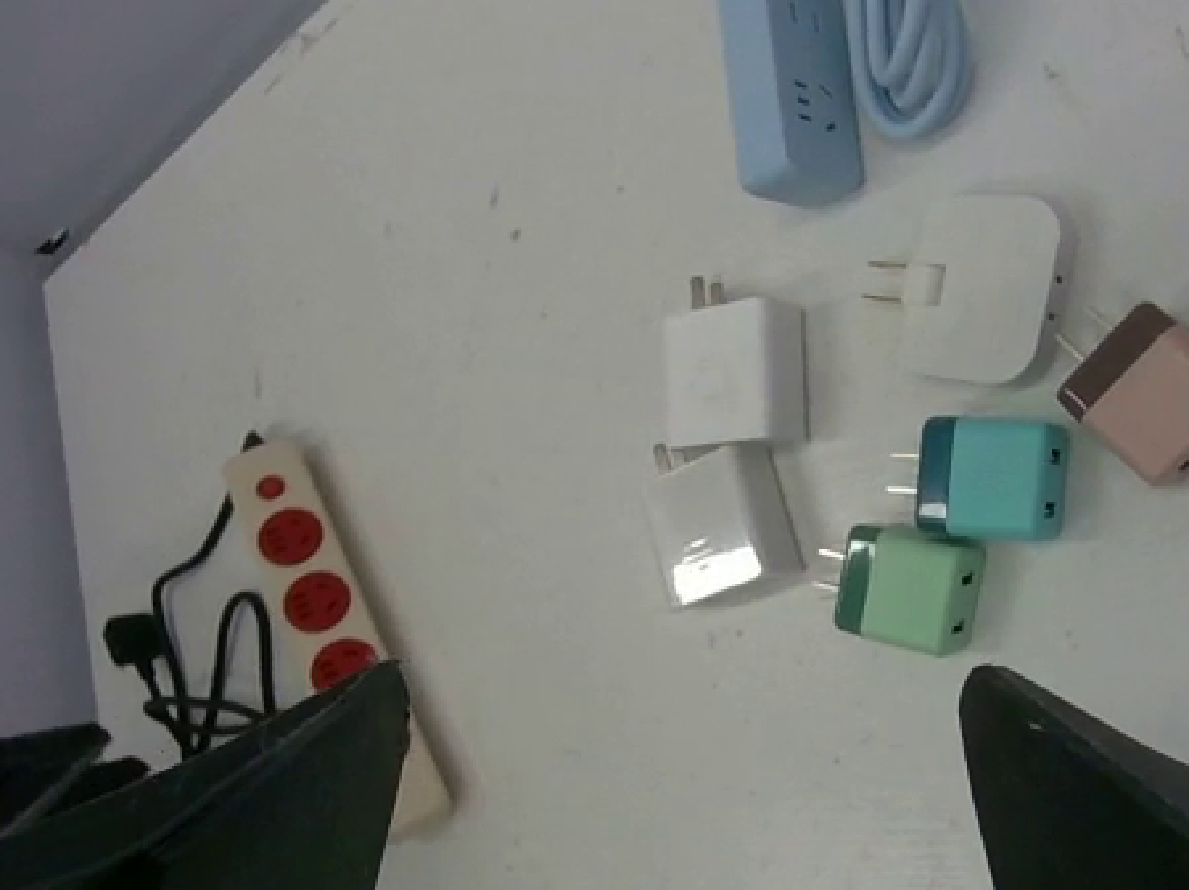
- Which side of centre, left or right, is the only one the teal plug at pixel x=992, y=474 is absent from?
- left
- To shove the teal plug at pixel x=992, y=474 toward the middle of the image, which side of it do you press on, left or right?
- right
